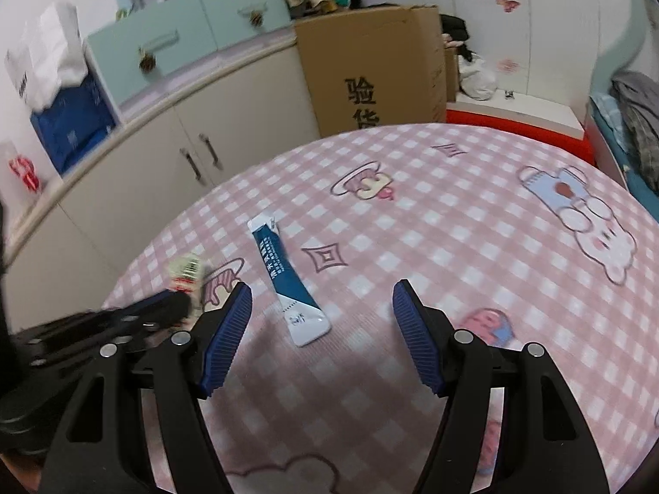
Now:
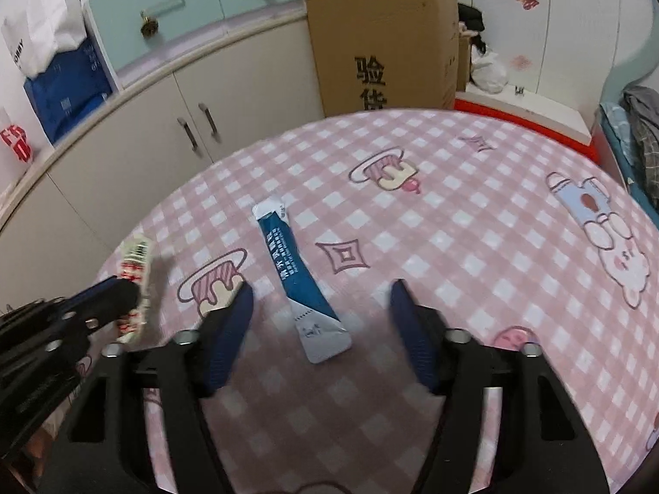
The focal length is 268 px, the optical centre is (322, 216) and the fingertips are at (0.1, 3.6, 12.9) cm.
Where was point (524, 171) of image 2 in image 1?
[495, 169]
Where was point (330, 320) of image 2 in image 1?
[312, 309]
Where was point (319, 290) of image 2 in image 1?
[303, 286]
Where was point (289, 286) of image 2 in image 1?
[278, 284]
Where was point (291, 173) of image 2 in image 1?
[281, 192]
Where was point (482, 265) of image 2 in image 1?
[450, 257]
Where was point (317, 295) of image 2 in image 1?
[301, 290]
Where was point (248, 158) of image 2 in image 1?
[244, 182]
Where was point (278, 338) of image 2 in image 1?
[269, 328]
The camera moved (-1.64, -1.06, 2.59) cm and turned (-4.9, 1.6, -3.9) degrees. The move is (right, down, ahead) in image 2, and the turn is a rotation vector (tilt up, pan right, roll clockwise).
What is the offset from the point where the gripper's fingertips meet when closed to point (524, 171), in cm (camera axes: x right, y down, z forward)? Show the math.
Same point in image 1: (495, 169)
Lens distortion: too large to triangulate
Depth: about 17.0 cm
Right of the camera: about 16.5 cm
Down from the camera: about -3.7 cm
From the fingertips = (right, down, depth) - fingertips = (16.5, -3.7, 17.0) - (0.1, 3.6, 12.9) = (16.4, -7.3, 4.1) cm
Would the fingertips close on that exact spot? no
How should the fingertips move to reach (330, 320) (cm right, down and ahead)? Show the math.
Same point in image 1: (312, 309)
Lens distortion: small
Corrected for the turn = (312, 309) rotated by (4.9, -1.6, 3.9) degrees = (299, 283)
Parallax in y = 283 - 320 = -37 px
Pixels from centre = 283 - 216 = 67 px
Depth = (focal length * move down - pixels from centre * move ahead) / parallax = (268 * (-1.06) - 67 * 2.59) / (-37) = (-284.08 - 173.53) / (-37) = -457.61 / (-37) = 12.4 cm
Right of the camera: about 0.4 cm
Down from the camera: about 5.1 cm
From the fingertips = (right, down, depth) - fingertips = (0.4, 5.1, 12.4) - (0.1, 3.6, 12.9) = (0.3, 1.5, -0.5) cm
Would the fingertips close on that exact spot? maybe
